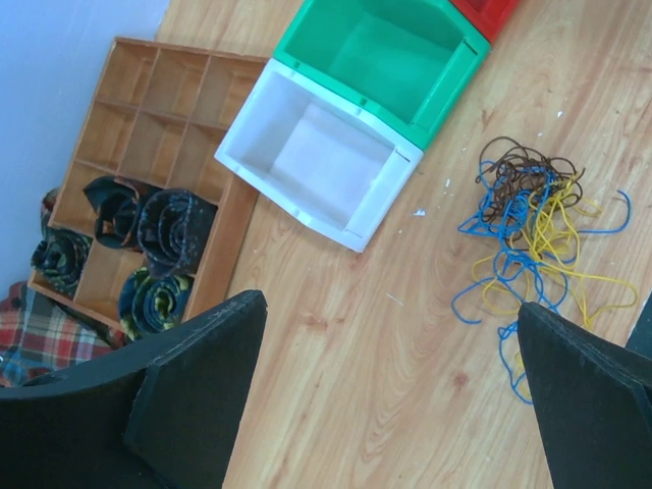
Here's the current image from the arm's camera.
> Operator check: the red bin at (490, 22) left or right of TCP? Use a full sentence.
For alignment with the red bin at (490, 22), the direction of travel is right.
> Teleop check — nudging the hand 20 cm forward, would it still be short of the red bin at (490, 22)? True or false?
true
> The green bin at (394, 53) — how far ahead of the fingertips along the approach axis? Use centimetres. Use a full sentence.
Ignoring sideways offset, the green bin at (394, 53) is ahead of the fingertips along the gripper's axis by 40.0 cm.
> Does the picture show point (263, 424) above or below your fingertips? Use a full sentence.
Point (263, 424) appears below the fingertips in the picture.
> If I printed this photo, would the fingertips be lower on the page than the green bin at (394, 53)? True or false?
True.
